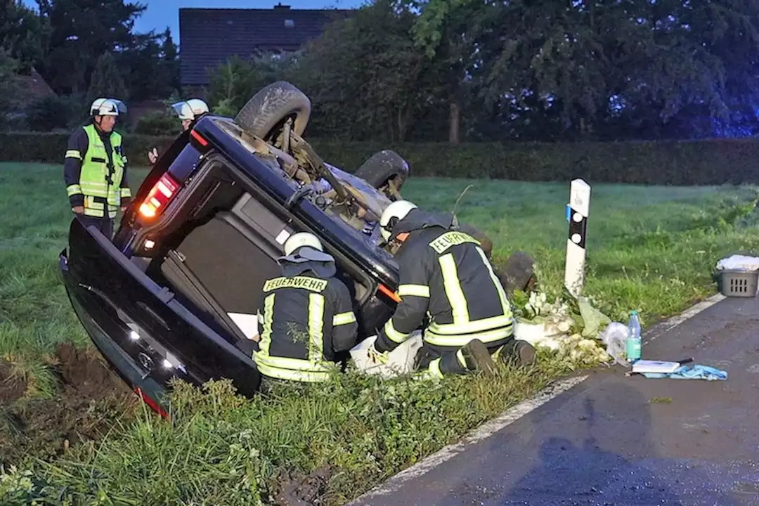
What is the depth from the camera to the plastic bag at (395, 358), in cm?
523.0
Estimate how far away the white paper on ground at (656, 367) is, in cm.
554.7
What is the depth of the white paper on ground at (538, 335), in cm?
578.5
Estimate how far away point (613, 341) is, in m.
5.820
